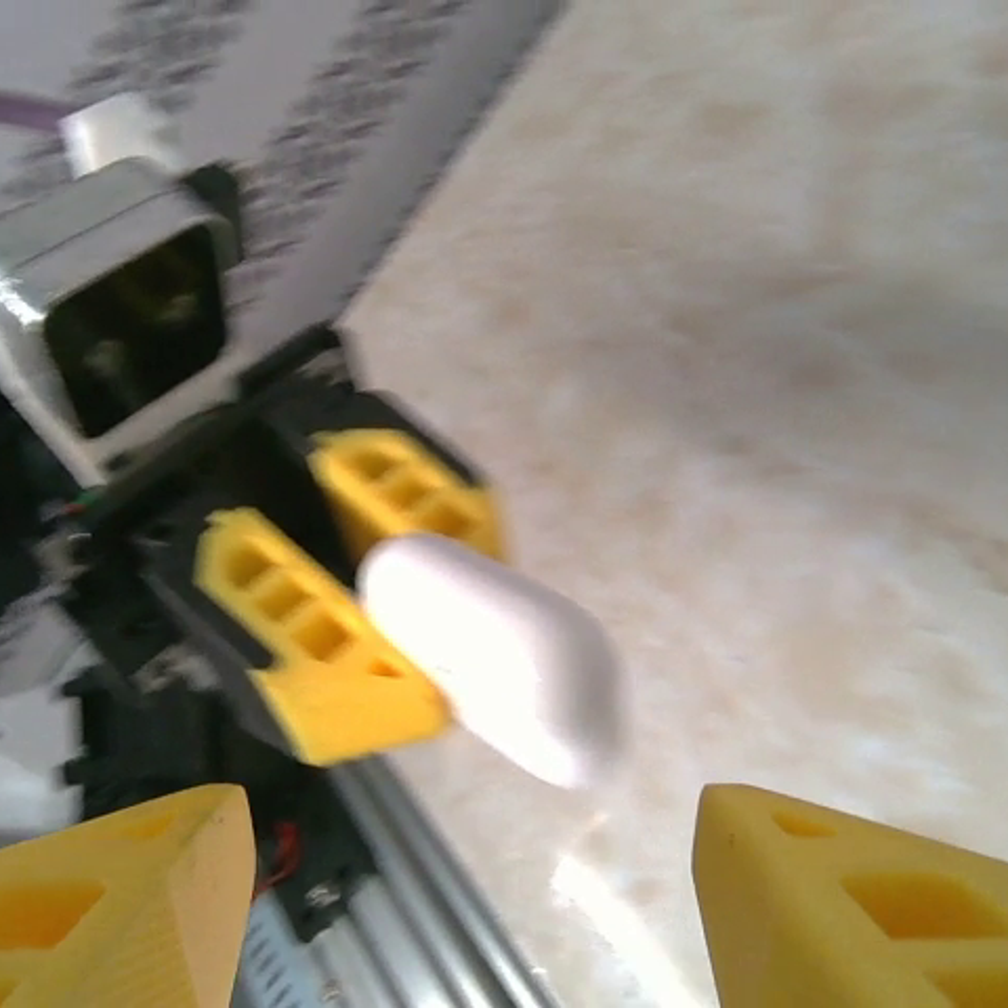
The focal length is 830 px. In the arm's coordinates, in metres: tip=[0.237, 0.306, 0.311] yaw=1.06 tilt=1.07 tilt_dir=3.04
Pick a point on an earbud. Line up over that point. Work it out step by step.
Earbud: at (521, 662)
Where the gripper would land: (942, 904)
Error right in the image ≈ -0.018 m
Error up in the image ≈ 0.032 m
Image right, in the arm's axes = (cos(yaw), sin(yaw)) = (cos(1.06), sin(1.06)) = (0.489, 0.872)
Image up, in the arm's axes = (-sin(yaw), cos(yaw)) = (-0.872, 0.489)
Move = error right * image right + error up * image up = -0.018 * (0.489, 0.872) + 0.032 * (-0.872, 0.489) = (-0.037, 0.000) m
Target = tip + move = (0.237, 0.306) + (-0.037, 0.000) = (0.200, 0.306) m
Length of the move = sqrt((-0.037)^2 + 0.000^2) = 0.037 m
Already lined up (within 0.02 m)? 0.037 >= 0.02, so no
